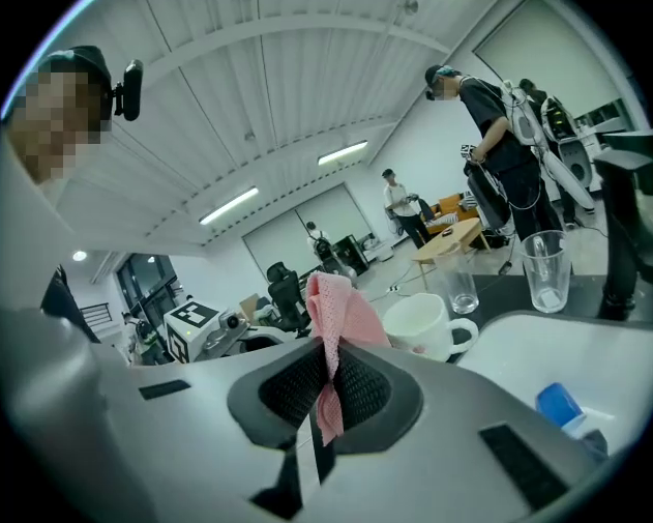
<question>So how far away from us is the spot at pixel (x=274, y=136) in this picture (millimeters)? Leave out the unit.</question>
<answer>1911</answer>
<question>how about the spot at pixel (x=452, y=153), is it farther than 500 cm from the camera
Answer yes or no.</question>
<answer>No.</answer>
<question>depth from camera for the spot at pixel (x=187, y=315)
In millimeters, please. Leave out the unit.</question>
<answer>165</answer>
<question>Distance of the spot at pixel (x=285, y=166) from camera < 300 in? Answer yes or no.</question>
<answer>Yes.</answer>
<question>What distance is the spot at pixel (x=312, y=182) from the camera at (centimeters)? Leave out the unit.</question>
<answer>417.6</answer>
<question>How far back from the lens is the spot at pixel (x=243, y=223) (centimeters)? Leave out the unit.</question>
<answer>398.6</answer>
